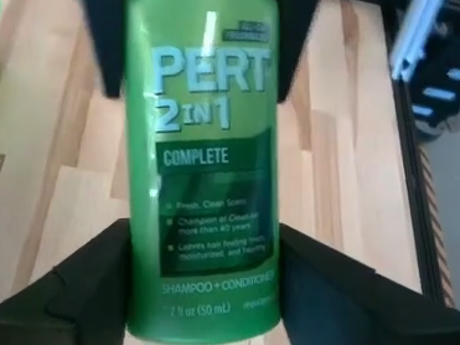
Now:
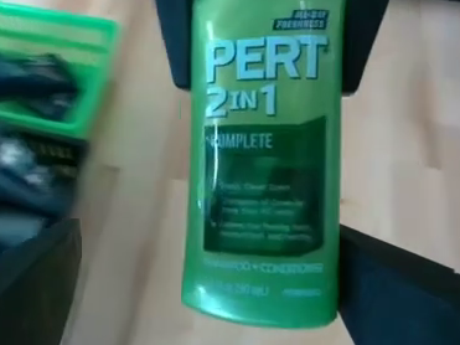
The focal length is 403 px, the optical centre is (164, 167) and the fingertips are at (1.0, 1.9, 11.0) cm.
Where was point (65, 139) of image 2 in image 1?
out of view
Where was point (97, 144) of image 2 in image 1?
out of view
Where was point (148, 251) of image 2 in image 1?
[34, 241]
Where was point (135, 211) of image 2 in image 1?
[21, 200]
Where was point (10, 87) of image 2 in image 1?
out of view
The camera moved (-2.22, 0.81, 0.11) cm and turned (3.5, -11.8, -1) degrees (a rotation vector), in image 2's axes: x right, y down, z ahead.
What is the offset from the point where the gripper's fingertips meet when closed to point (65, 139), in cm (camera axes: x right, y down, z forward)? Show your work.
Same point in image 1: out of view, so can't triangulate
Depth by eye ~ 28.9 cm
Right of the camera = (x - centre x) * depth / focal length = (65 - 164) * 28.9 / 403 = -7.1 cm
Down from the camera = (y - centre y) * depth / focal length = (139 - 167) * 28.9 / 403 = -2.0 cm
Offset = (right, down, depth) - fingertips = (-7.1, -2.0, 28.9) - (1.0, 1.9, 11.0) = (-8.1, -3.9, 17.9) cm
If I closed now, would that point be between the fingertips? no
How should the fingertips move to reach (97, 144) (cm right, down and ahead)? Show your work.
Same point in image 1: out of view, so can't triangulate
Depth by eye ~ 35.0 cm
Right of the camera = (x - centre x) * depth / focal length = (97 - 164) * 35.0 / 403 = -5.8 cm
Down from the camera = (y - centre y) * depth / focal length = (144 - 167) * 35.0 / 403 = -2.0 cm
Offset = (right, down, depth) - fingertips = (-5.8, -2.0, 35.0) - (1.0, 1.9, 11.0) = (-6.8, -3.9, 24.0) cm
If I closed now, would that point be between the fingertips? no
